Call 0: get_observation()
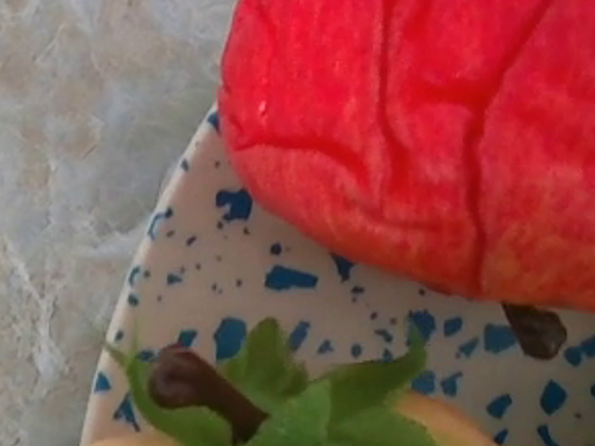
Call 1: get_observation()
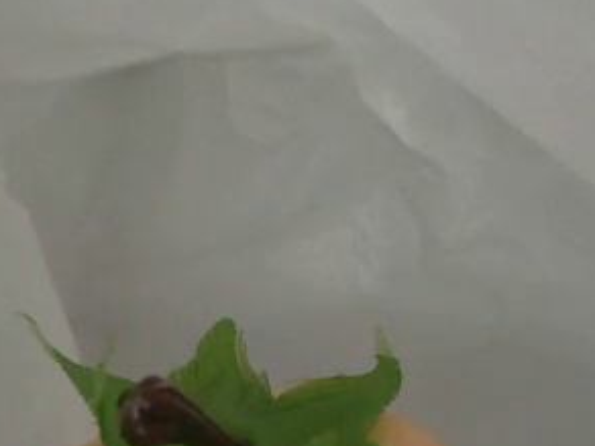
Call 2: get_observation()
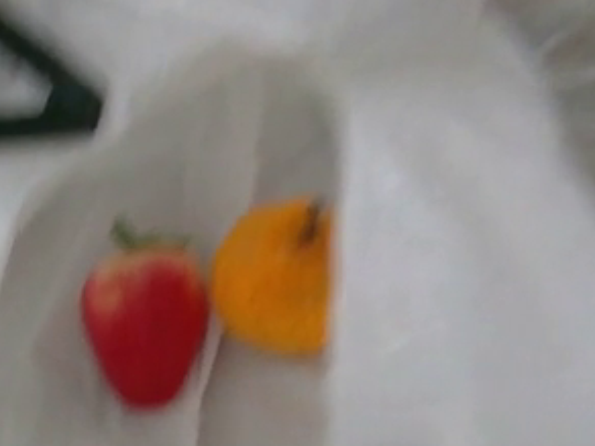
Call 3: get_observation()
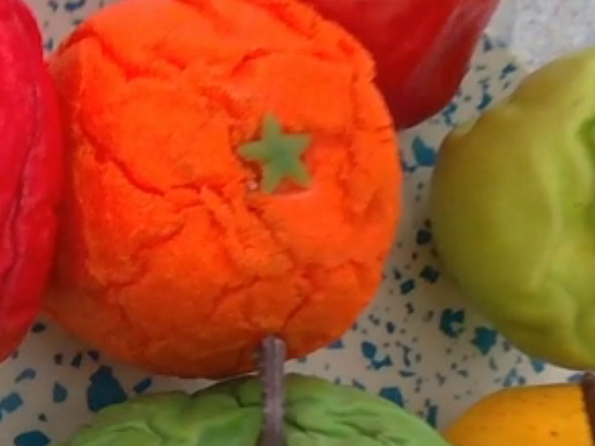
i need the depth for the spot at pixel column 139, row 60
About 10.7 cm.
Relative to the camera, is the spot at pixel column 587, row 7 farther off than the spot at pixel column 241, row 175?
Yes.
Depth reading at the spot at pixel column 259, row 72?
Somewhere near 11.3 cm.
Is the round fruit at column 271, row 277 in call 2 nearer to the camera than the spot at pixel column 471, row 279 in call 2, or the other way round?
The spot at pixel column 471, row 279 in call 2 is in front.
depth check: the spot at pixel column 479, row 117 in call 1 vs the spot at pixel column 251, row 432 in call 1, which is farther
The spot at pixel column 479, row 117 in call 1, I'd say.
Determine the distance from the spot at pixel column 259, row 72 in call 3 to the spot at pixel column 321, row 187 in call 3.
I'd say 1.8 cm.
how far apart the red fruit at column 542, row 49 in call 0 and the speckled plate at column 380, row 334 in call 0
I'd say 6.0 cm.
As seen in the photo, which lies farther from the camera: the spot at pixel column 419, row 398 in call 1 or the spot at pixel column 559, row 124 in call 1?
The spot at pixel column 559, row 124 in call 1 is the more distant one.
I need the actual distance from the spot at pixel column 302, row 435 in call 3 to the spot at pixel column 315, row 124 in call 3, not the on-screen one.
4.3 cm
